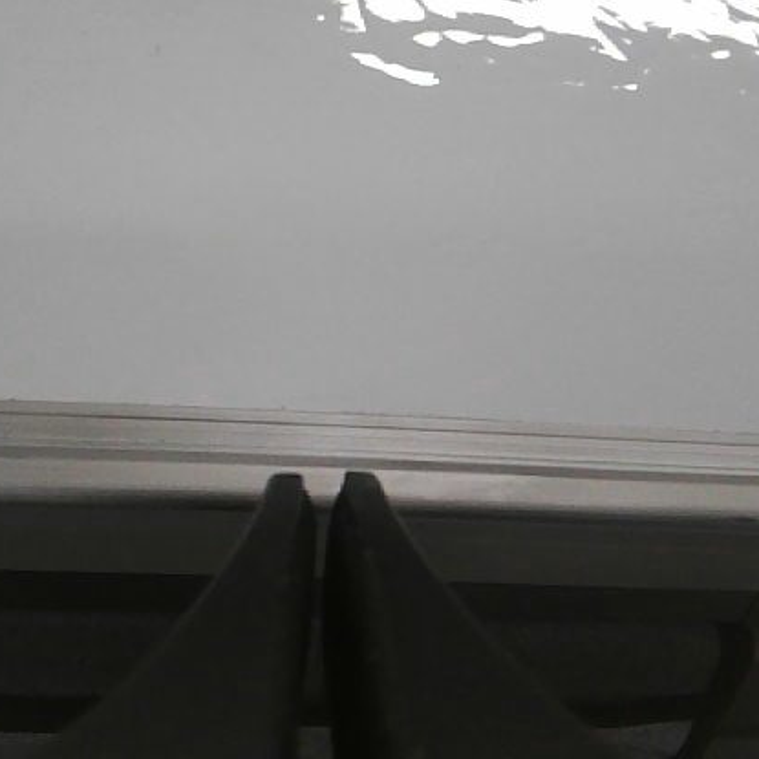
in the cam frame, jaws up or down toward the whiteboard @ <288, 211>
A) down
B) up
Answer:
B)
Where does the whiteboard @ <288, 211> sit laterally compared with the fingertips?
Answer:
0.006 m to the left
Please estimate how far the whiteboard @ <288, 211> lies ahead of the gripper tips along its pointing axis.
A) 0.081 m
B) 0.031 m
C) 0.050 m
Answer:
A)
